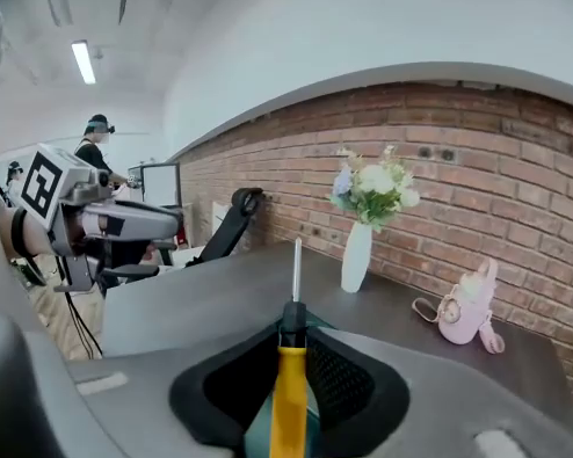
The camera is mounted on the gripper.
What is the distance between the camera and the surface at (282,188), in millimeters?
Looks like 903mm.

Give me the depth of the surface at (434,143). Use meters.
The depth is 0.406m.

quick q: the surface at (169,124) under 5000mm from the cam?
yes

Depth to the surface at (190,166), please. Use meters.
It's 1.999m away.

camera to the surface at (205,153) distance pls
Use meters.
About 1.593m.

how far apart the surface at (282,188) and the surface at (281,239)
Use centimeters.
The distance is about 27.6cm.

